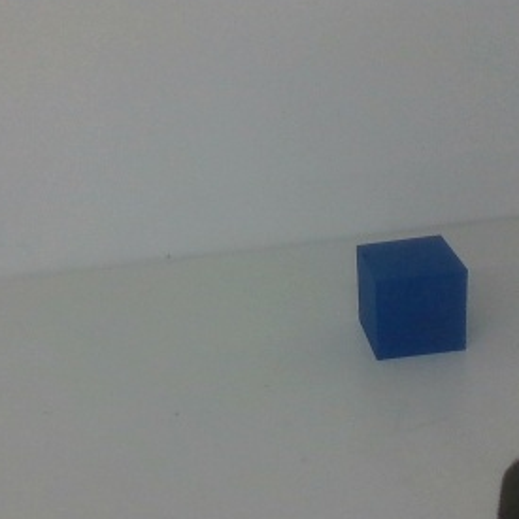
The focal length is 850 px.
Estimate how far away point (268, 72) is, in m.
0.59
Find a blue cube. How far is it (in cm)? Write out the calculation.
Pixel: (410, 268)
Edge pixels: (407, 241), (420, 353)
Size in the image = sqrt((420 - 407)^2 + (353 - 241)^2) = 113 px
True size ≈ 6.7 cm
Depth = focal length * true size / size in the image = 850 * 6.7 / 113 = 50.4 cm
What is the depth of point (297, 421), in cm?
45.1
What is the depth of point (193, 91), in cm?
60.0
